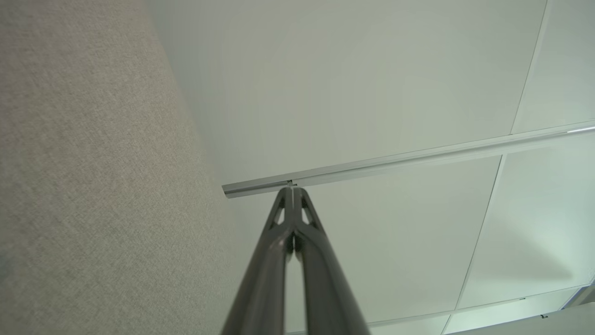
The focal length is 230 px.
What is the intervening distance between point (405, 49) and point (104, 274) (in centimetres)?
77.1

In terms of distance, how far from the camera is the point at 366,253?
1030 mm

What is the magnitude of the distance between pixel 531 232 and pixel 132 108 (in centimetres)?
155.4

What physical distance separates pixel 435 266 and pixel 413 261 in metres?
0.143

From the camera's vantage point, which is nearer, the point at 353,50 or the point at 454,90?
the point at 353,50

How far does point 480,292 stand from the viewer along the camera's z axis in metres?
1.262

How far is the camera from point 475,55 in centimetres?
64.0

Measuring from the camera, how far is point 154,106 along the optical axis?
10.86 inches

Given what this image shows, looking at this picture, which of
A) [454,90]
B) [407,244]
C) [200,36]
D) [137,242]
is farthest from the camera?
[407,244]

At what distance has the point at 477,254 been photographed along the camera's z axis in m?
1.087

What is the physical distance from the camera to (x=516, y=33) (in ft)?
2.015

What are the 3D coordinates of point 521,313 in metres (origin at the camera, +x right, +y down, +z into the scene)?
(1.441, 0.887, 1.371)

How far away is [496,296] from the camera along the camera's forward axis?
130.3 cm

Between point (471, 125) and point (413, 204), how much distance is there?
0.347m

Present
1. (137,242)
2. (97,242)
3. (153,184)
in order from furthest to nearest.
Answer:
(153,184)
(137,242)
(97,242)

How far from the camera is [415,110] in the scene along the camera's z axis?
28.10 inches

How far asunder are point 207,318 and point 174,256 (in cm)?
10.7

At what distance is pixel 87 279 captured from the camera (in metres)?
0.152

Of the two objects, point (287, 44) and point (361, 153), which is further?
point (361, 153)

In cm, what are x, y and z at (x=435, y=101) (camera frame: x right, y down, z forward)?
(43.1, -23.6, 70.4)

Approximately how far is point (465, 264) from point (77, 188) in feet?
4.816

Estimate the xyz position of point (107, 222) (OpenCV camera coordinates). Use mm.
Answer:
(-154, 37, 177)

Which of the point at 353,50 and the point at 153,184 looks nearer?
the point at 153,184
